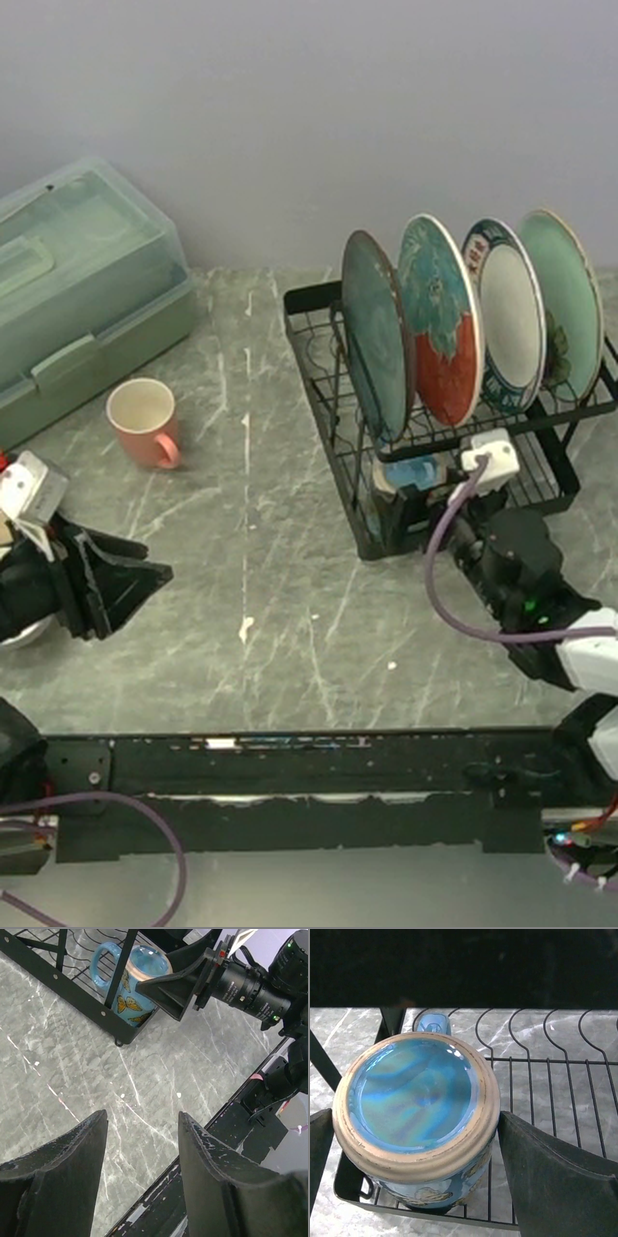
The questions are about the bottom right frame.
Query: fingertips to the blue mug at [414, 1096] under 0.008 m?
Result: No
